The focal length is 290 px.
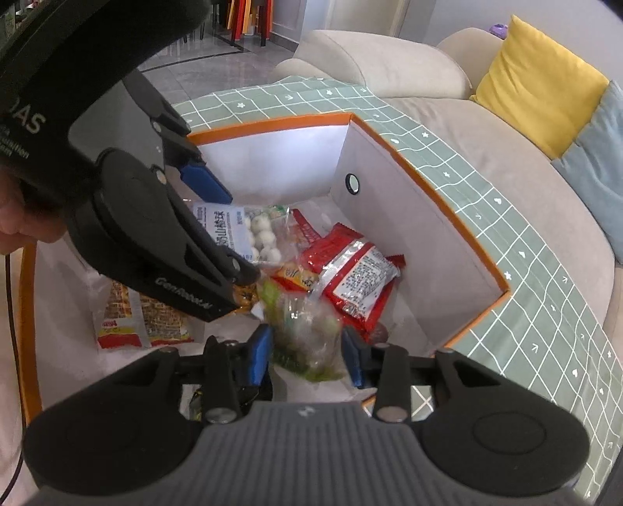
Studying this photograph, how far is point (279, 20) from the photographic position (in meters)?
1.756

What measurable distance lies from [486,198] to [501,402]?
1.564ft

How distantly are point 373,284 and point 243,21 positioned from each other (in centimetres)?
245.1

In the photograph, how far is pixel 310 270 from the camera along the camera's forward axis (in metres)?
0.228

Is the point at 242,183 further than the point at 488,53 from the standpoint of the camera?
No

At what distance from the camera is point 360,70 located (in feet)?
1.928

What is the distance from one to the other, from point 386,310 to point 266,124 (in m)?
0.200

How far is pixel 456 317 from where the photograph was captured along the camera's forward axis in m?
0.217

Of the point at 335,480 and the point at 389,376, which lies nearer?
the point at 335,480

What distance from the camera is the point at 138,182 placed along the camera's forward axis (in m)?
0.091

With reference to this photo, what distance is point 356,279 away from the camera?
0.730 ft

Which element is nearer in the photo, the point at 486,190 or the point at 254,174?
the point at 254,174

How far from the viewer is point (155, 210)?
9.6cm

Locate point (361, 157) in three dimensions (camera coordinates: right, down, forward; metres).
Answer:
(0.052, -0.102, 0.267)

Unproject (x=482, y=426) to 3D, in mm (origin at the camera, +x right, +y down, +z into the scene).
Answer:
(38, 35, 47)

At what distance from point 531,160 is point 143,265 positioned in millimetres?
832

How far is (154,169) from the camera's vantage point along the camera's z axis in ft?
0.356

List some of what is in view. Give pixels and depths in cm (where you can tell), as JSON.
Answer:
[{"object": "red packet", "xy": [358, 280], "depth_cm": 22.2}, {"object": "yellow cushion", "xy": [537, 97]}, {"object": "orange-rimmed white box", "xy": [460, 218]}]
